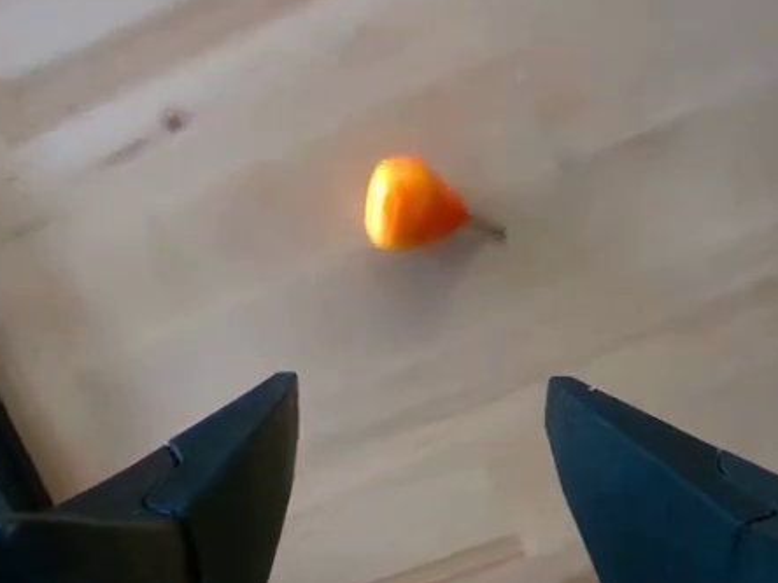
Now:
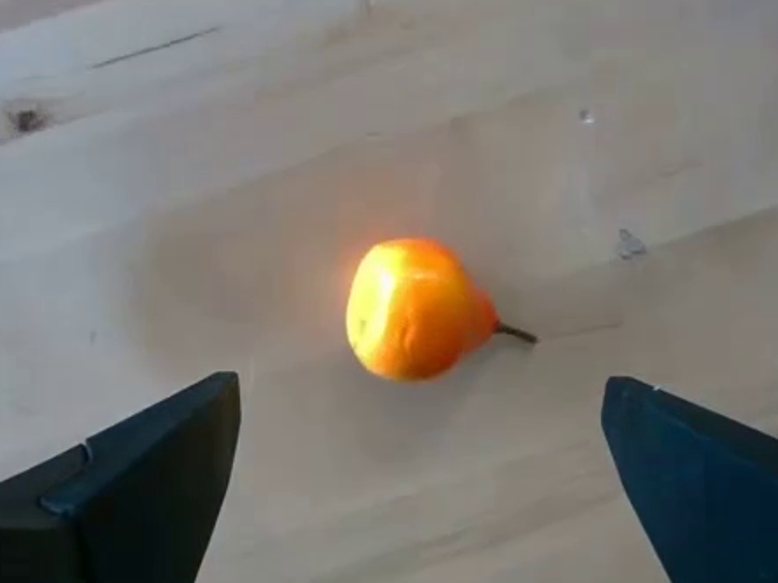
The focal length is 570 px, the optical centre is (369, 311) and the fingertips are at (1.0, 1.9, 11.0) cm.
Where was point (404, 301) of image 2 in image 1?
[391, 191]
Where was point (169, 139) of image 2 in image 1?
[254, 121]
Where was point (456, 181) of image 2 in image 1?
[434, 125]
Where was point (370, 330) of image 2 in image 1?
[375, 217]
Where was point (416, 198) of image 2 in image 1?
[408, 140]
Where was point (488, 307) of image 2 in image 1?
[454, 196]
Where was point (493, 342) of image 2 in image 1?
[472, 233]
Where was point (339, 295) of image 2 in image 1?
[360, 204]
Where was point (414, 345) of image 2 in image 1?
[401, 220]
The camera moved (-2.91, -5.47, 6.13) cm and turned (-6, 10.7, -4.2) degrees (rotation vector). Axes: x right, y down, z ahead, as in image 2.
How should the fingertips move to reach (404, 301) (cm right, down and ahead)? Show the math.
In image 1: (391, 191)
Lens distortion: small
Without the rotation = (391, 191) rotated by (6, -10.7, 4.2) degrees = (294, 124)
Parallax in y = 124 - 301 = -177 px
Pixels from centre = 124 - 311 = -187 px
Depth = (focal length * move down - pixels from centre * move ahead) / parallax = (570 * (-5.47) - (-187) * 6.13) / (-177) = (-3117.9 - (-1146.31)) / (-177) = -1971.59 / (-177) = 11.1 cm
Right of the camera = (x - centre x) * depth / focal length = (404 - 369) * 11.1 / 570 = 0.7 cm
Down from the camera = (y - centre y) * depth / focal length = (301 - 311) * 11.1 / 570 = -0.2 cm
From the fingertips = (right, down, depth) - fingertips = (0.7, -0.2, 11.1) - (1.0, 1.9, 11.0) = (-0.3, -2.1, 0.1) cm
Would closing now pinch that exact spot? no
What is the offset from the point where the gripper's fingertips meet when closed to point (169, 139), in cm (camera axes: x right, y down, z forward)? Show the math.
In image 1: (254, 121)
Lens distortion: small
Without the rotation = (254, 121) rotated by (6, -10.7, 4.2) degrees = (148, 26)
Parallax in y = 26 - 139 = -113 px
Pixels from centre = 26 - 311 = -285 px
Depth = (focal length * move down - pixels from centre * move ahead) / parallax = (570 * (-5.47) - (-285) * 6.13) / (-113) = (-3117.9 - (-1747.05)) / (-113) = -1370.85 / (-113) = 12.1 cm
Right of the camera = (x - centre x) * depth / focal length = (169 - 369) * 12.1 / 570 = -4.2 cm
Down from the camera = (y - centre y) * depth / focal length = (139 - 311) * 12.1 / 570 = -3.7 cm
From the fingertips = (right, down, depth) - fingertips = (-4.2, -3.7, 12.1) - (1.0, 1.9, 11.0) = (-5.2, -5.6, 1.1) cm
Would closing now pinch that exact spot? no
